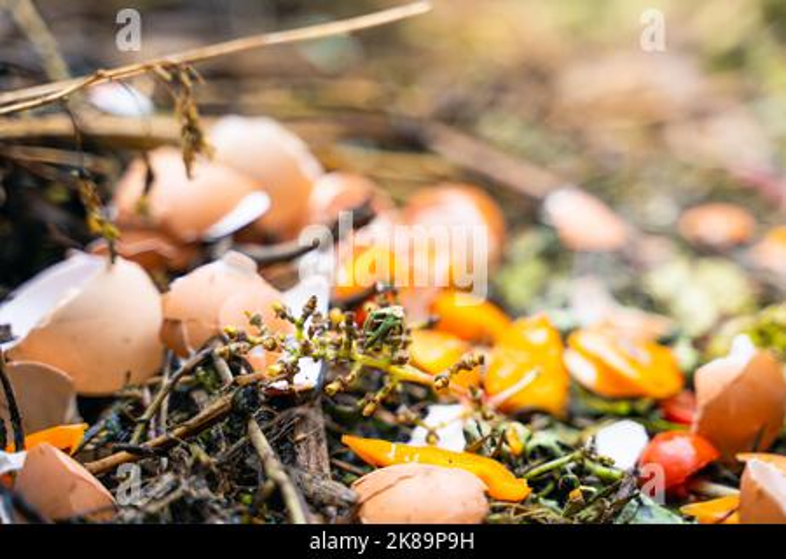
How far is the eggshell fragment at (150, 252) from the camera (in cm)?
56.5
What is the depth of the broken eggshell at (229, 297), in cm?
50.8
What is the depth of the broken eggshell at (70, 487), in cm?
44.6
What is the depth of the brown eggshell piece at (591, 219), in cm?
66.4
